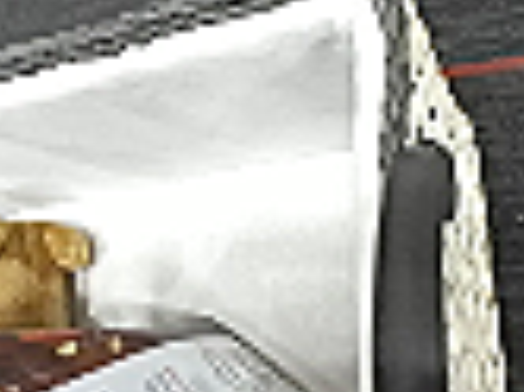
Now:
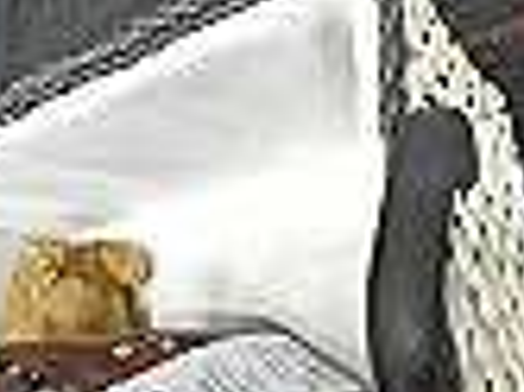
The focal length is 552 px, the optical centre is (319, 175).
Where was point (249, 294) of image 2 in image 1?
[197, 292]
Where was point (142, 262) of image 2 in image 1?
[86, 248]
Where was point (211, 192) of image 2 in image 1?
[173, 186]
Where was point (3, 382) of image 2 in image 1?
out of view
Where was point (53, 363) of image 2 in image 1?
out of view
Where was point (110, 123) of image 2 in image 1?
[83, 106]
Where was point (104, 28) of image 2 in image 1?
out of view
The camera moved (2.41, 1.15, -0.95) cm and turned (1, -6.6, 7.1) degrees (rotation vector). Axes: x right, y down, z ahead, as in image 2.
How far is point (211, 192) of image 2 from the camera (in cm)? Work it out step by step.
In image 1: (173, 186)
Lens distortion: small
Without the rotation = (173, 186) rotated by (-1, 6.6, -7.1) degrees = (242, 209)
Disparity in x = 242 − 211 = 31 px
Pixels from centre = 242 − 319 = -77 px
Depth = (focal length × move right − pixels from centre × move ahead) ÷ disparity = (552 × 2.41 − (-77) × (-0.95)) ÷ 31 = (1330.32 − 73.15) ÷ 31 = 1257.17 ÷ 31 = 40.6 cm
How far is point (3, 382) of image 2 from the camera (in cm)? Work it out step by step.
In image 1: out of view, so can't triangulate
Depth ≈ 23.1 cm
